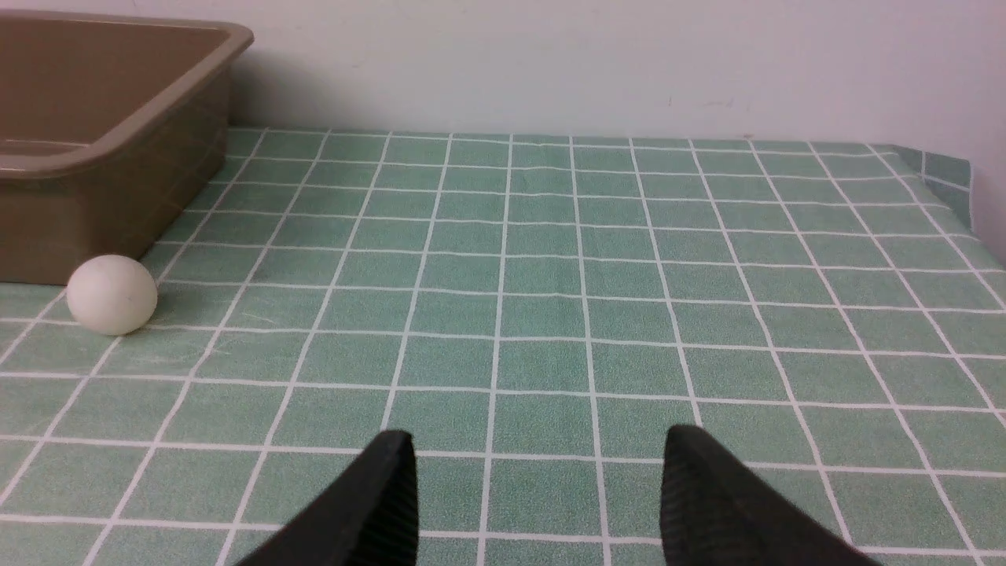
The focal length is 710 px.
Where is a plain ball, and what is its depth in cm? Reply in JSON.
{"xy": [110, 288], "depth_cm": 34.8}
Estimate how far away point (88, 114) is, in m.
0.53
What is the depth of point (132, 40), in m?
0.49
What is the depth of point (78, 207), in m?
0.35
